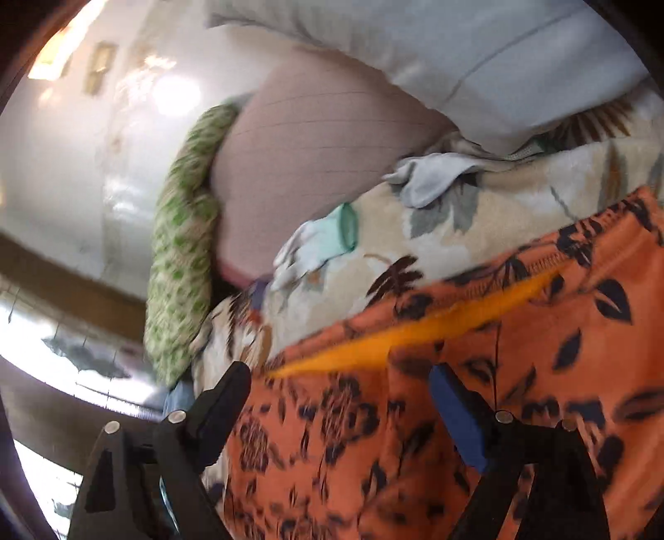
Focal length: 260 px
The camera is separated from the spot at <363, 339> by 19.7 centimeters.
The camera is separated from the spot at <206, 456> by 6.1 centimeters.
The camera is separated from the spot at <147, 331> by 56.8 centimeters.
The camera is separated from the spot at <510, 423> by 6.3 centimeters.
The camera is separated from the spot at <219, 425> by 7.4 centimeters.
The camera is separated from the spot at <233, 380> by 9.1 centimeters.
